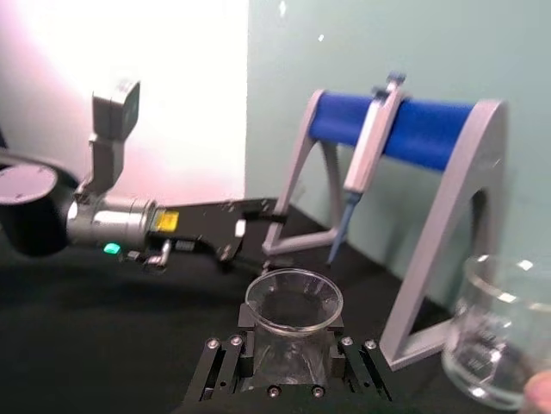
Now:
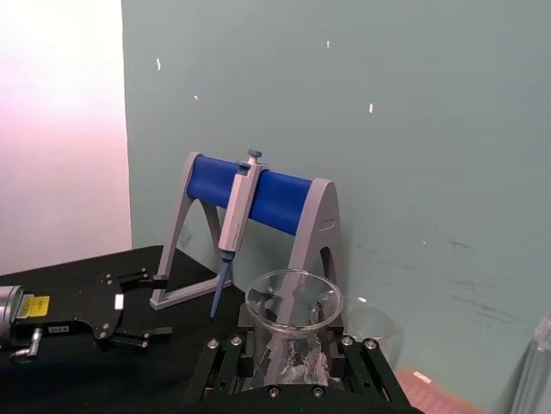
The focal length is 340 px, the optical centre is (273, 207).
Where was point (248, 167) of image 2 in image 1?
[387, 94]
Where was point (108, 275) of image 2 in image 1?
[229, 204]
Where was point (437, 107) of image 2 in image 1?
out of view
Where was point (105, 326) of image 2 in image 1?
[227, 248]
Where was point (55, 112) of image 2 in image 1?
[185, 65]
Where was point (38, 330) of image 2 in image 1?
[168, 241]
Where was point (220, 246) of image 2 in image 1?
[347, 184]
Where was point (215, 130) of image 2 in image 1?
[341, 71]
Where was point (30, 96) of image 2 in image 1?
[166, 50]
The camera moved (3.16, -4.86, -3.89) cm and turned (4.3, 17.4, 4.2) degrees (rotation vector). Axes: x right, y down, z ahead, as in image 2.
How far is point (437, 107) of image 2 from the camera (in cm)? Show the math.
Match in image 1: out of view, so can't triangulate
Depth ~ 36.6 cm
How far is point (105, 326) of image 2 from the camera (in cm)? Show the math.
Match in image 1: (227, 248)
Lens distortion: small
Without the rotation = (227, 248) rotated by (-4.3, -17.4, -4.2) degrees = (117, 287)
Shift in y = 287 - 326 = -39 px
Pixels from centre = 287 - 207 = 80 px
Depth = (focal length * move down - pixels from centre * move ahead) / shift = (340 * (-4.86) - 80 * (-3.89)) / (-39) = (-1652.4 - (-311.2)) / (-39) = -1341.2 / (-39) = 34.4 cm
